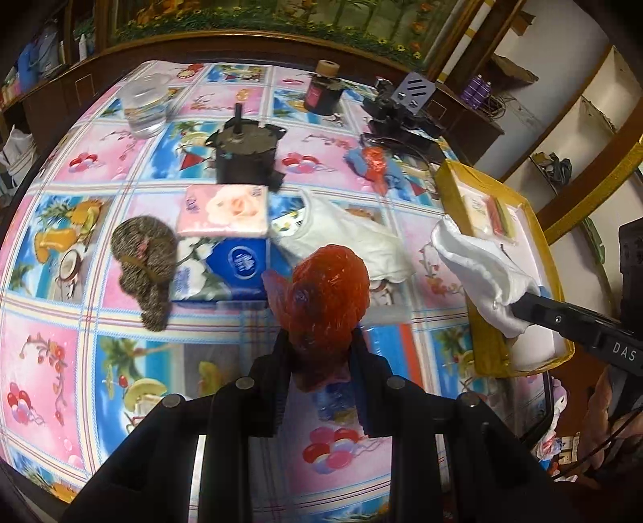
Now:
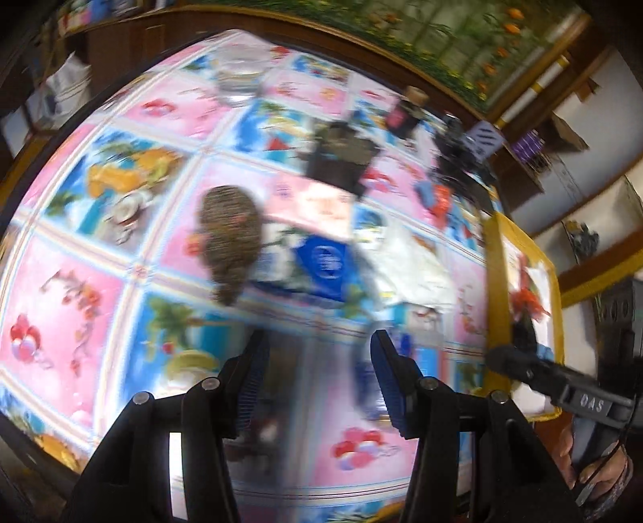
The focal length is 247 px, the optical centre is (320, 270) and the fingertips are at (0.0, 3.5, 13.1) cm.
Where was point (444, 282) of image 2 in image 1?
[390, 248]
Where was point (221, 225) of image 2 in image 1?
[131, 256]
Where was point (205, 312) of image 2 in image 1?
[146, 341]
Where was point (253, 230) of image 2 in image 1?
[162, 252]
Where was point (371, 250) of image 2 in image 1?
[290, 236]
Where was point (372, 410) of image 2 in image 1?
[328, 409]
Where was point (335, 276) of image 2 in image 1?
[252, 275]
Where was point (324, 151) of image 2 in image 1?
[223, 152]
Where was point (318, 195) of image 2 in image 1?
[228, 197]
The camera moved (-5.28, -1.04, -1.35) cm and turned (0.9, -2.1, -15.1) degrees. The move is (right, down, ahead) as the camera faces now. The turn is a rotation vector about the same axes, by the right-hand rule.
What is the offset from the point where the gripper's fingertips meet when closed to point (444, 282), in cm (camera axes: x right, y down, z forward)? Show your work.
Same point in image 1: (390, 248)
Lens distortion: too large to triangulate
Depth by eye ≈ 22.6 cm
Right of the camera ≈ 12.4 cm
Down from the camera ≈ 1.2 cm
From the fingertips = (right, down, depth) − fingertips = (12.4, 1.2, 22.6) − (0.0, 3.5, 13.1) = (12.4, -2.3, 9.5) cm
Between the fingers? no
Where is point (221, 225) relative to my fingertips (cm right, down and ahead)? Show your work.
Same point in image 1: (131, 256)
Lens distortion: too large to triangulate
Depth by eye ≈ 14.7 cm
Right of the camera ≈ -6.3 cm
Down from the camera ≈ -2.9 cm
From the fingertips = (right, down, depth) − fingertips = (-6.3, -2.9, 14.7) − (0.0, 3.5, 13.1) = (-6.3, -6.4, 1.6) cm
Between the fingers? no
